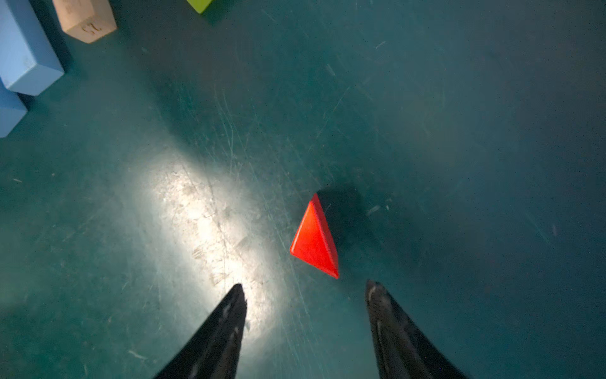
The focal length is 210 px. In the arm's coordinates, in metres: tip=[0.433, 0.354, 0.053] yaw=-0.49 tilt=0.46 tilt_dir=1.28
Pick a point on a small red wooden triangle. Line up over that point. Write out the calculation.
Small red wooden triangle: pixel (314, 242)
Where the gripper would land: (315, 272)
Gap right in the image: about 0.001 m
Gap up in the image: about 0.024 m
Image right, in the arm's axes = (cos(yaw), sin(yaw)) = (cos(-0.49), sin(-0.49)) = (0.882, -0.471)
Image up, in the arm's axes = (-sin(yaw), cos(yaw)) = (0.471, 0.882)
Move = gap right * image right + gap up * image up = 0.001 * (0.882, -0.471) + 0.024 * (0.471, 0.882) = (0.012, 0.021) m
Target = tip + move = (0.433, 0.354) + (0.012, 0.021) = (0.445, 0.375) m
Length of the move = sqrt(0.012^2 + 0.021^2) = 0.024 m
Lined up before the move (within 0.02 m)? 0.024 >= 0.02, so no
